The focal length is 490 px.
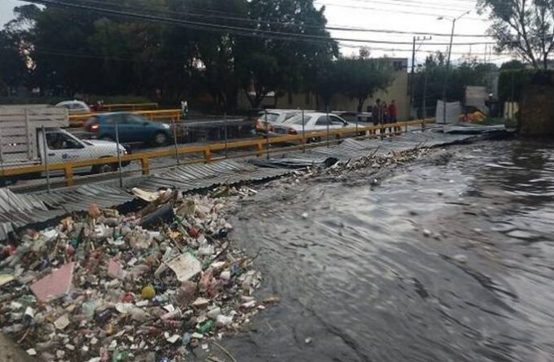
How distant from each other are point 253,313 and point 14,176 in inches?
322

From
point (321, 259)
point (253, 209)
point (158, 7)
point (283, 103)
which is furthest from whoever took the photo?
point (283, 103)

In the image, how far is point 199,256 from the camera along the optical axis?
665 centimetres

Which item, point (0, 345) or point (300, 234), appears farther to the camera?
point (300, 234)

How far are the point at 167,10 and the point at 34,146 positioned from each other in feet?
89.8

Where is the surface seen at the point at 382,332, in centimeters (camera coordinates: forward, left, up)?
(504, -107, -153)

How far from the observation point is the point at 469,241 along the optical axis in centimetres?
789

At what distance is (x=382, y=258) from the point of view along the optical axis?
7.15 meters

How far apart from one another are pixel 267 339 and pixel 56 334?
2.05m

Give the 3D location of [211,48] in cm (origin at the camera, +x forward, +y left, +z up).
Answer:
(3768, 505, 1013)

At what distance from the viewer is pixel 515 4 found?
38.0 meters

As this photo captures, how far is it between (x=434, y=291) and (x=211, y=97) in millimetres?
41975

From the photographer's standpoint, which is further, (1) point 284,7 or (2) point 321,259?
(1) point 284,7

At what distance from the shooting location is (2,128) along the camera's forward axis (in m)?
10.8

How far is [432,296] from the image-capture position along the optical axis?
5.85 meters

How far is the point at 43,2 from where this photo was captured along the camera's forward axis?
11481mm

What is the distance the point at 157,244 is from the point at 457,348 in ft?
13.1

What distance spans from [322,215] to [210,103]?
37.2m

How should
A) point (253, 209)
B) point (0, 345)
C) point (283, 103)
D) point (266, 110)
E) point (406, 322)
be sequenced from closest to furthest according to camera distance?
point (0, 345), point (406, 322), point (253, 209), point (266, 110), point (283, 103)

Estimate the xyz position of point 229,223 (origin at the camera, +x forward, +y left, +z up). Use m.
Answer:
(8.61, 0.83, -0.75)

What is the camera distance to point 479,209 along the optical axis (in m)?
10.0

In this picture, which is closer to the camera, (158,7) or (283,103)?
(158,7)

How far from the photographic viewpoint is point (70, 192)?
9794 mm
